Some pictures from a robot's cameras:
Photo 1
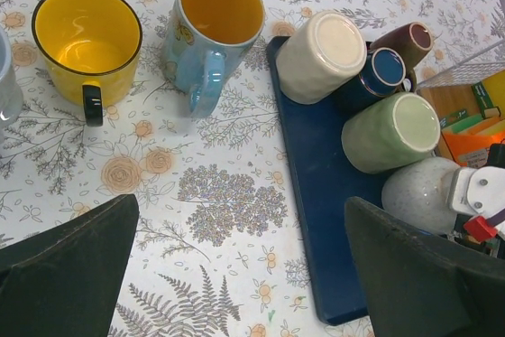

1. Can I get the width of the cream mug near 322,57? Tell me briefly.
roughly 109 mm
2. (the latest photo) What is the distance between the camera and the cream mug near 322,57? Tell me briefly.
Roughly 383 mm.
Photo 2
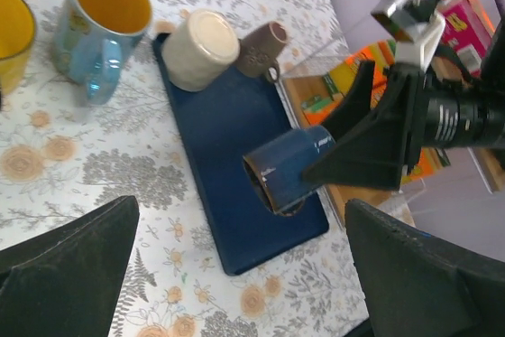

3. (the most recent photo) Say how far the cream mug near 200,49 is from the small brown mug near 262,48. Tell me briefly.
It comes to 144 mm.
